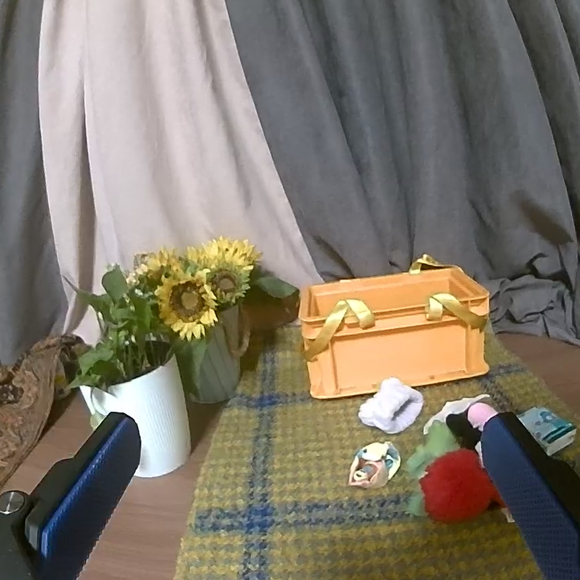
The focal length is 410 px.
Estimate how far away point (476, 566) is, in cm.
29.4
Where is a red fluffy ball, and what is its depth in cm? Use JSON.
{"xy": [454, 494], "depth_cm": 33.9}
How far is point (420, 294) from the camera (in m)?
0.749
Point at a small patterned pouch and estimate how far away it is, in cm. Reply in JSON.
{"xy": [370, 464], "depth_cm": 42.9}
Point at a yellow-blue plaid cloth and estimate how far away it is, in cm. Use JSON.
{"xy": [316, 554], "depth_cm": 34.5}
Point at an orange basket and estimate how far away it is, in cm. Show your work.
Position in the image: (393, 342)
Endpoints: (301, 340), (488, 312)
Apparent span = √((488 − 301)² + (340 − 312)²) = 189 px
Real span ≈ 28.3 cm
Distance = focal length × real span / apparent span = 410 × 28.3 / 189 = 61.4 cm
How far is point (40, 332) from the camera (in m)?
0.821
